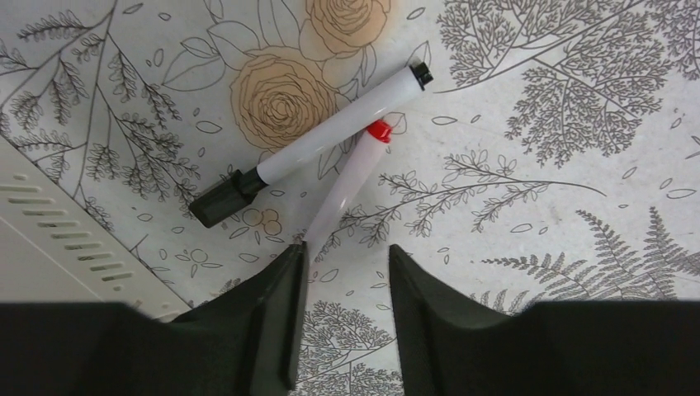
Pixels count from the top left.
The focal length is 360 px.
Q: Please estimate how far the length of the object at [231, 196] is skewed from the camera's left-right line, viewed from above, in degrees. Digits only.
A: 32
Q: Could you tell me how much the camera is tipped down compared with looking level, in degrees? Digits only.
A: 62
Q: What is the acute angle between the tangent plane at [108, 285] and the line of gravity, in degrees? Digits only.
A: 2
